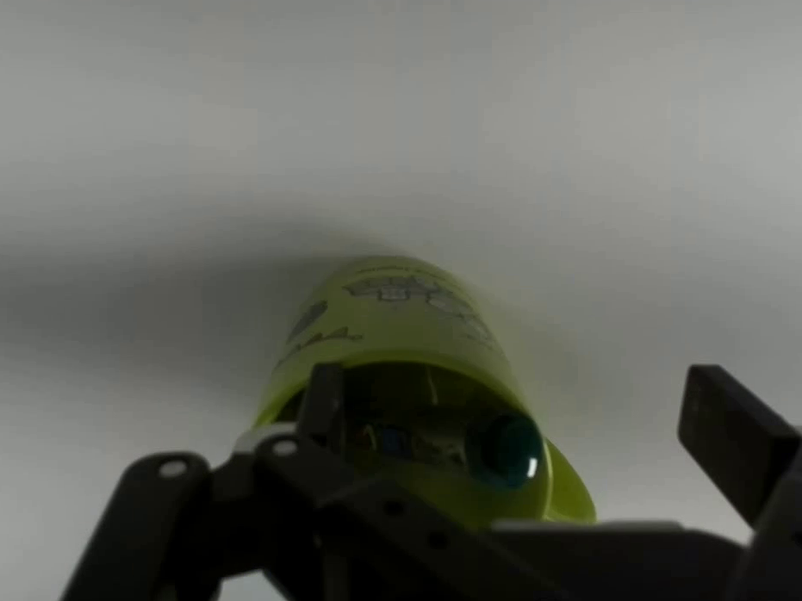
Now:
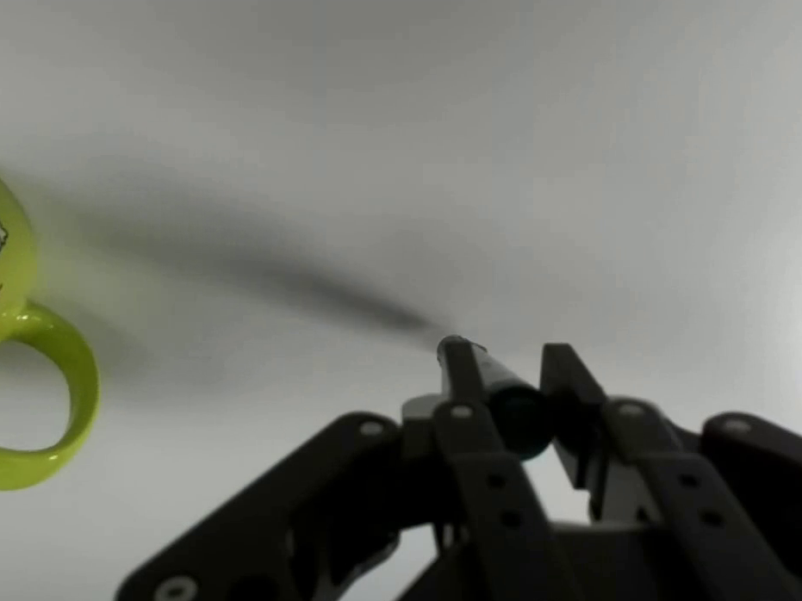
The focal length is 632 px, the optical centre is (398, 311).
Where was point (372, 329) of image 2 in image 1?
hidden
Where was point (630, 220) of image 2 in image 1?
out of view
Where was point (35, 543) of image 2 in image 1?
out of view
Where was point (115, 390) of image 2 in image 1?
hidden
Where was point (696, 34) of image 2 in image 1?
out of view
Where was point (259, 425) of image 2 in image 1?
hidden
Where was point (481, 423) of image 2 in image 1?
on the gripper
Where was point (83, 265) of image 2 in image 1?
hidden
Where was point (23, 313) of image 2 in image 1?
hidden
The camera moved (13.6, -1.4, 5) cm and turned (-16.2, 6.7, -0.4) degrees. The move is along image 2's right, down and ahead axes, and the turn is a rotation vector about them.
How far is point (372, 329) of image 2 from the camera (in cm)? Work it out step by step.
Match in image 1: hidden, so can't triangulate
Depth by eye ≈ 26.7 cm
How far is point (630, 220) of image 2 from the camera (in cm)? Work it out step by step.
Match in image 1: out of view, so can't triangulate
Depth by eye ≈ 25.1 cm
